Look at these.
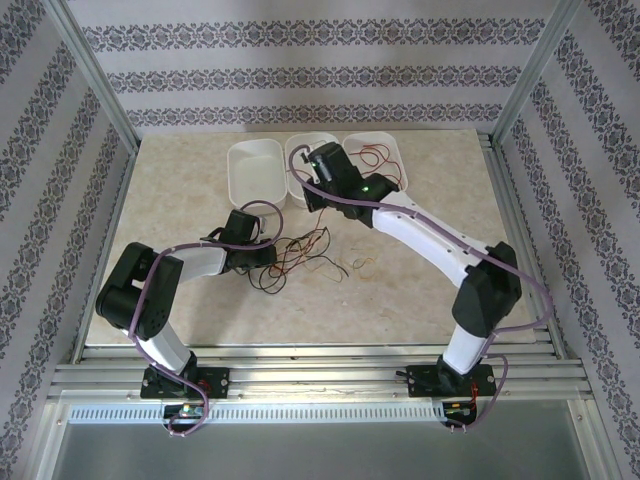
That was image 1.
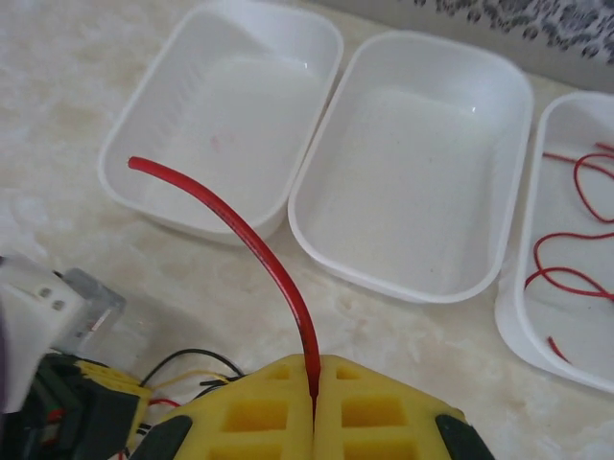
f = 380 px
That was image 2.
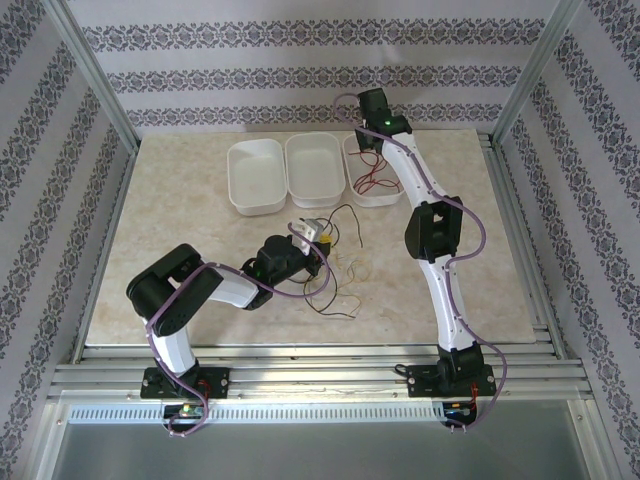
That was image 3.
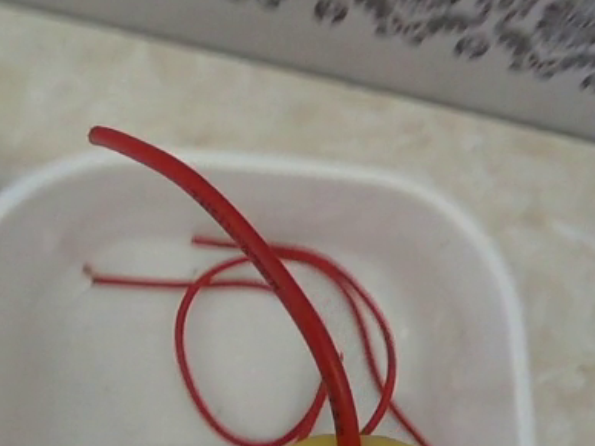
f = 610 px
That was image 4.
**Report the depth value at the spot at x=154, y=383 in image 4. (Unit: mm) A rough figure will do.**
214

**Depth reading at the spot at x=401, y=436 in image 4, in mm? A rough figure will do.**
222

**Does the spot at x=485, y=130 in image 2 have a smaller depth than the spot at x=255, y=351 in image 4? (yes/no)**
no

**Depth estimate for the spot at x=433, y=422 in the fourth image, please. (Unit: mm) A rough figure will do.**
216

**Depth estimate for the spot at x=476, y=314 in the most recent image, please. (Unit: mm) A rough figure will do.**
196

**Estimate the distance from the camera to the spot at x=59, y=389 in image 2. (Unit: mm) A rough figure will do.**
213

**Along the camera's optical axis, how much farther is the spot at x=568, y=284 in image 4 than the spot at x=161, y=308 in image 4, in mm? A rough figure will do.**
41

